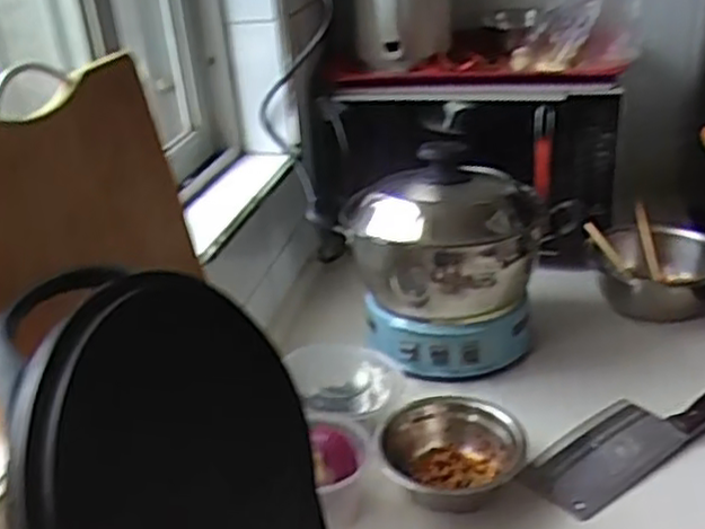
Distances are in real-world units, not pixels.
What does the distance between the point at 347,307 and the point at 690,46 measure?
817 mm

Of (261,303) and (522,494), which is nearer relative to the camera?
(522,494)

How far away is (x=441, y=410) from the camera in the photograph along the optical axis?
0.88 meters

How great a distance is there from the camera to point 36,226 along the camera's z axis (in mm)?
597

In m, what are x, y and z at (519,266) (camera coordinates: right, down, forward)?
(0.210, 0.003, 1.014)

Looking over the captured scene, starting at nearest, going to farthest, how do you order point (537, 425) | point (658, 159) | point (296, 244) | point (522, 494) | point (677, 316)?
1. point (522, 494)
2. point (537, 425)
3. point (677, 316)
4. point (296, 244)
5. point (658, 159)

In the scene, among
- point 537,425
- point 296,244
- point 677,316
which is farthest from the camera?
point 296,244

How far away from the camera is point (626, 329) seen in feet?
3.58

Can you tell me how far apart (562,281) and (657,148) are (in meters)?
0.49

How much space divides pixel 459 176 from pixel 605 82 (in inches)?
12.42

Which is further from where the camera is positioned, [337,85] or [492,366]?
[337,85]

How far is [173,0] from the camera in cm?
114.8

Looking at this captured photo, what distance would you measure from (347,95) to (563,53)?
32.4 centimetres

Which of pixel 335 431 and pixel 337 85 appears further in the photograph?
pixel 337 85

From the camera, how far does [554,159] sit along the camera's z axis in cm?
118.9

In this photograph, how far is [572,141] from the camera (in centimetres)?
116.8

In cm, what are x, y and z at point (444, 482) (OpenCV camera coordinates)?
(9.5, 22.4, 82.6)

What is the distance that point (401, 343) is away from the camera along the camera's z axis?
39.21 inches

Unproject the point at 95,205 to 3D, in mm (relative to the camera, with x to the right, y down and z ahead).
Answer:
(-219, -50, 672)

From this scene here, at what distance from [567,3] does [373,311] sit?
0.58 metres

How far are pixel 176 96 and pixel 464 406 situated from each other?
65.5 centimetres

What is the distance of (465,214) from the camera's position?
92.4cm

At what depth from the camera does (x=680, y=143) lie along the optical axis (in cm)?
152.4
